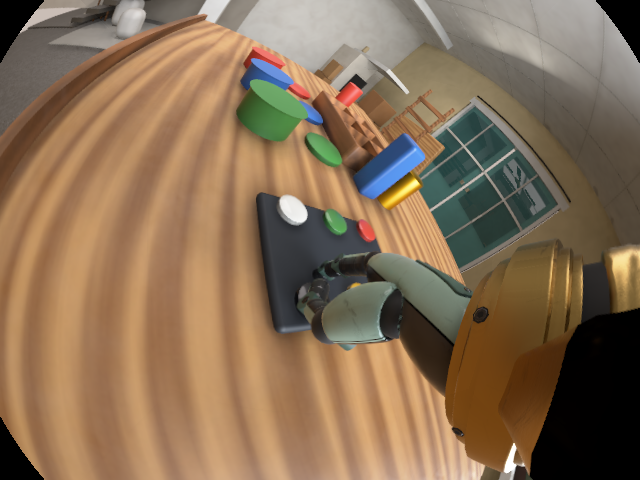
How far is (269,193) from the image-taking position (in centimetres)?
22.2

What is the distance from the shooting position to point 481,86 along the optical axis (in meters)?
2.65

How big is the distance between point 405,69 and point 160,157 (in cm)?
610.8

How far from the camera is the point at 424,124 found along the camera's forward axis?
1722mm

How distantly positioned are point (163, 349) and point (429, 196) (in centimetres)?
409.8

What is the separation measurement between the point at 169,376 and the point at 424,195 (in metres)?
4.14

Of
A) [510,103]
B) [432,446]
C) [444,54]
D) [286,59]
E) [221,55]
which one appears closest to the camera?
[432,446]

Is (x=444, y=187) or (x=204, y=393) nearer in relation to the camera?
(x=204, y=393)

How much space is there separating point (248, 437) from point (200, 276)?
0.11 m

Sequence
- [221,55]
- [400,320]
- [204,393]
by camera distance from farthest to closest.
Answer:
[221,55] → [204,393] → [400,320]

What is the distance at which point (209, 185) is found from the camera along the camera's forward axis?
6.89 inches

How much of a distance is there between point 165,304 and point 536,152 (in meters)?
4.16

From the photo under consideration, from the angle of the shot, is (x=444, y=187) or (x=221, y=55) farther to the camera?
(x=444, y=187)

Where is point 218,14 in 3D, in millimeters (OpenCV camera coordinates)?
(-1465, -3255, 1714)

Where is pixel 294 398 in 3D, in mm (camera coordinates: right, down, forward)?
(-18, 113, 128)

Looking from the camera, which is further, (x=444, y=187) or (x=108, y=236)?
(x=444, y=187)

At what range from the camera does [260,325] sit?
0.14m

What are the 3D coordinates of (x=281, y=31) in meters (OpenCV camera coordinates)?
(-0.809, -4.379, 3.098)

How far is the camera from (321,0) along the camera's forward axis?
8.414 ft

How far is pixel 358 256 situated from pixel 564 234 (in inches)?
145.70

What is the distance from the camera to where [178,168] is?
15.9 cm

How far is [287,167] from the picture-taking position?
270mm

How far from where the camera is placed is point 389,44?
3.67 meters
